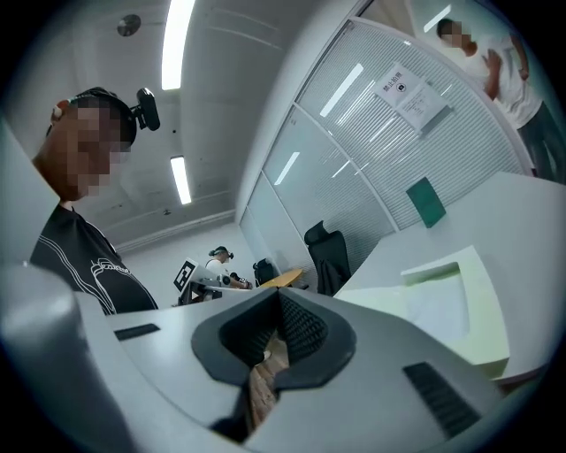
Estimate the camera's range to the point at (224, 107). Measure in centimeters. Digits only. 194.4
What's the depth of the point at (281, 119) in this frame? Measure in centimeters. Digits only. 145.7
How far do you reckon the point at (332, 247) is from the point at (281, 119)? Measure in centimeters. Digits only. 165.6
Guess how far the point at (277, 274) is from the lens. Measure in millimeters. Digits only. 2920
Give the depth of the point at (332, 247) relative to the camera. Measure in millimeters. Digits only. 1178
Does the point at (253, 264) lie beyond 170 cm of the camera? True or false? True
